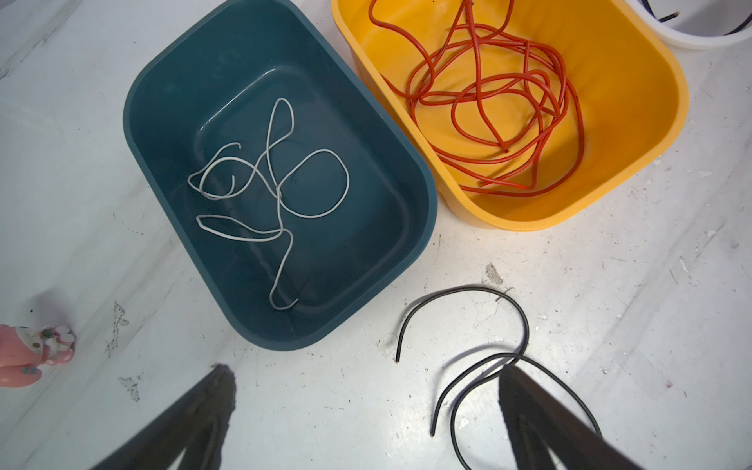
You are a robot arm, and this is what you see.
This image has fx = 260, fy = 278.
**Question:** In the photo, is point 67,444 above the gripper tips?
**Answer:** No

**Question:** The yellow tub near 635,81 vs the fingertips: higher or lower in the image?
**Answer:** Higher

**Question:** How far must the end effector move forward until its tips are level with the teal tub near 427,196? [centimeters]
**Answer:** Approximately 10.5 centimeters

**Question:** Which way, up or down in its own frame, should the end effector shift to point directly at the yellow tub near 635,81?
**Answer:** Up

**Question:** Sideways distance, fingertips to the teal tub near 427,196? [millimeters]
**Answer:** Right by 41 millimeters

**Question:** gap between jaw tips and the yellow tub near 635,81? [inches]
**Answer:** Approximately 10.1 inches

